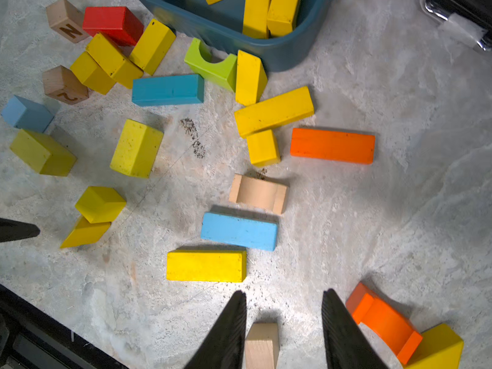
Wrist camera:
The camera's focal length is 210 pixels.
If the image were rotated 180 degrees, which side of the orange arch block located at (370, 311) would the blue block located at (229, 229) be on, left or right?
Right
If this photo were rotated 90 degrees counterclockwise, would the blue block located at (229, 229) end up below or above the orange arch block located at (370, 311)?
Below
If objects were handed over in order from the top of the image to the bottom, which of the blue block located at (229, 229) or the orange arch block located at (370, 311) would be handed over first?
The blue block
